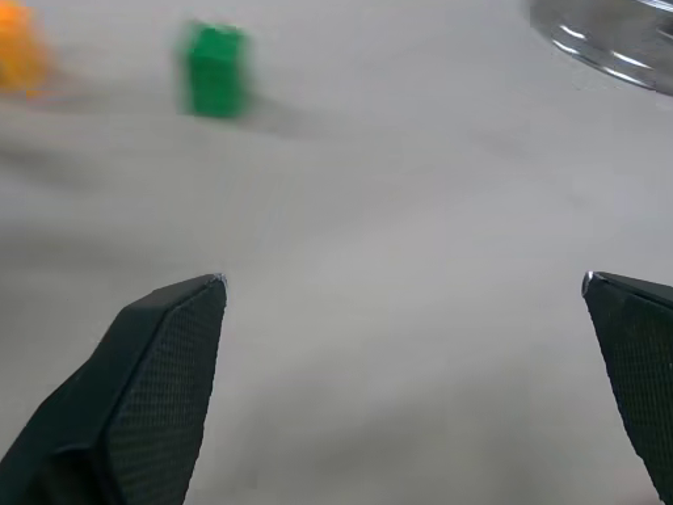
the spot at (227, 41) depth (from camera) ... 261 mm
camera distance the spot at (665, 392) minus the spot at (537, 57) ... -300 mm
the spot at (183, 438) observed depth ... 79 mm
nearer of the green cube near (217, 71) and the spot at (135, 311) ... the spot at (135, 311)
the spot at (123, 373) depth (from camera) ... 65 mm
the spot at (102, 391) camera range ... 63 mm
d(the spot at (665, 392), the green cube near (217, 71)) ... 241 mm
